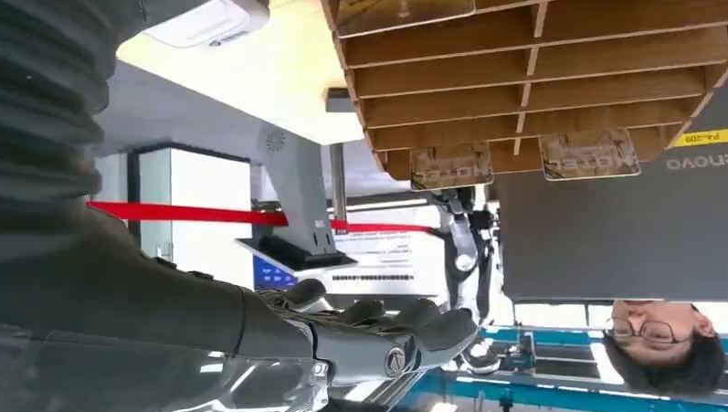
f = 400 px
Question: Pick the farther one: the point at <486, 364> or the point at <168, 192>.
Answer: Looks like the point at <168, 192>.

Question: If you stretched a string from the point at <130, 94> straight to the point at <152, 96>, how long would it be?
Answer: The distance is about 0.12 m.

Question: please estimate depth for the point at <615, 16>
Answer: Close to 0.19 m.

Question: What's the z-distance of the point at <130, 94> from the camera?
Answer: Its depth is about 2.34 m.

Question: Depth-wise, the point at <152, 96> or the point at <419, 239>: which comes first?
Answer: That would be the point at <152, 96>.

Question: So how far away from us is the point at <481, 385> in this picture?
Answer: Looks like 4.19 m.

